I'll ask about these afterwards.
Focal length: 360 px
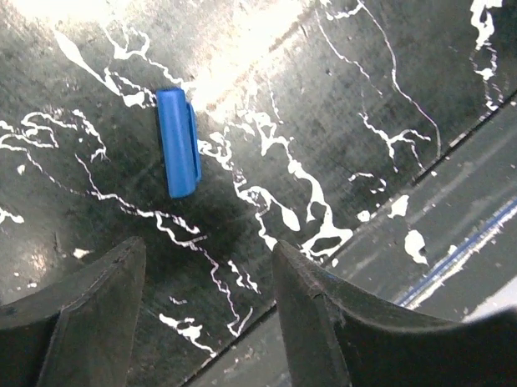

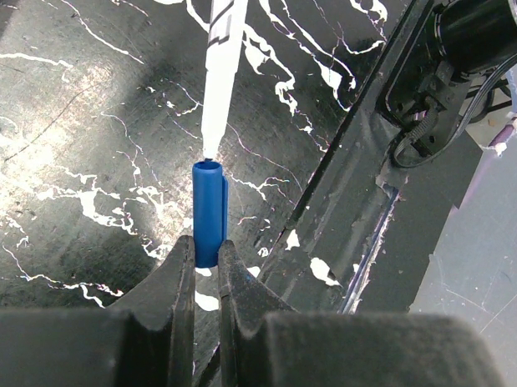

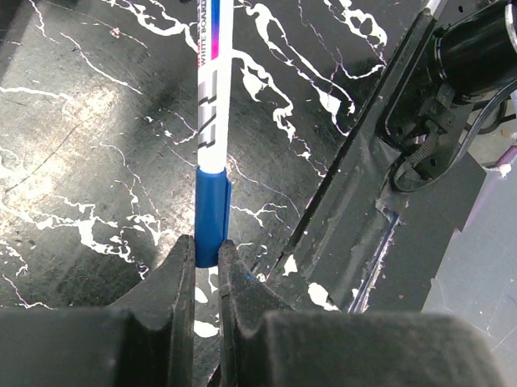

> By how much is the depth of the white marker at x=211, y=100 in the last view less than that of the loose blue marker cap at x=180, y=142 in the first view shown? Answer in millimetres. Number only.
28
